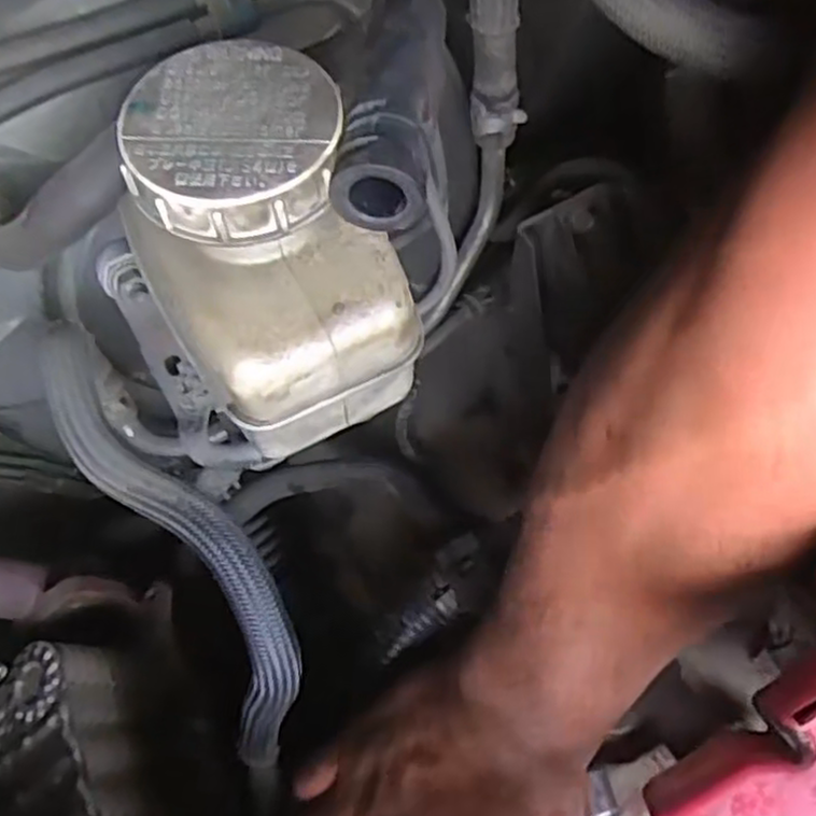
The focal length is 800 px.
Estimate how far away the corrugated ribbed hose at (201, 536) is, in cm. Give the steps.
Edges: (59, 323), (283, 721)
Physical size ≈ 15.0 cm
Size in the image = √((283 - 59)² + (721 - 323)²) = 457 px
Depth = focal length × physical size / size in the image = 800 × 15.0 / 457 = 26.3 cm
